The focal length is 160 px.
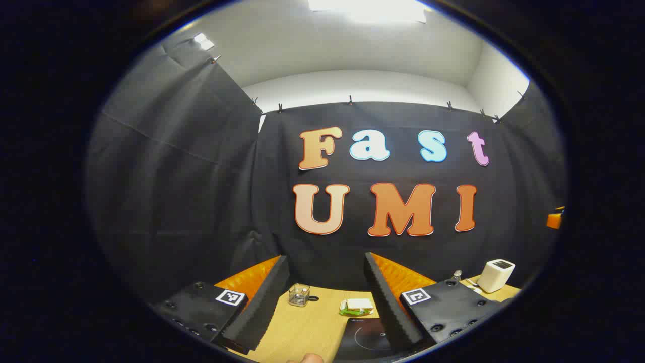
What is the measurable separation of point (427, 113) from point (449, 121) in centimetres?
19.1

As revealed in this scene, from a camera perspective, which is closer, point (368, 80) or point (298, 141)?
point (298, 141)

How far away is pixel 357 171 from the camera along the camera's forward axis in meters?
0.916

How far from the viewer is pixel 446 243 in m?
0.636

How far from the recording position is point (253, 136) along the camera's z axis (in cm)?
117.2

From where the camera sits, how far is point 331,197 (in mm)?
906

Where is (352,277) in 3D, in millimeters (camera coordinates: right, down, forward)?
(164, 580, 729)

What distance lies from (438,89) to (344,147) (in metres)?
2.210

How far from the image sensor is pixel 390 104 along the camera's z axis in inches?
40.41

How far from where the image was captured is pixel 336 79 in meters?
2.226

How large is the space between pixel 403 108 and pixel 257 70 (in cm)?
329.3

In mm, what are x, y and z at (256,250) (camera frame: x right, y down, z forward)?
(-425, 490, 891)

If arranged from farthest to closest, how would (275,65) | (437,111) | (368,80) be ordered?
(275,65) → (368,80) → (437,111)

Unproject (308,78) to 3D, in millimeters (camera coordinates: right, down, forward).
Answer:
(-264, -2291, 2468)

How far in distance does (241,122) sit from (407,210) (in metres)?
1.254

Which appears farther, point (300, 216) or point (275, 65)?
point (275, 65)

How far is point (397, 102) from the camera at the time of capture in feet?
3.381

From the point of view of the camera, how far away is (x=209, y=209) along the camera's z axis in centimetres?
63.6

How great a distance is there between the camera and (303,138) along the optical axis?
1131 millimetres

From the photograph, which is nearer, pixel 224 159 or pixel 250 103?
pixel 224 159

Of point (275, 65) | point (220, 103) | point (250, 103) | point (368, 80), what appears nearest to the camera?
point (220, 103)

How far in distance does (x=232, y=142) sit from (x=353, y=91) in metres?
2.028

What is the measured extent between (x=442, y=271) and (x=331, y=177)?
0.948 meters
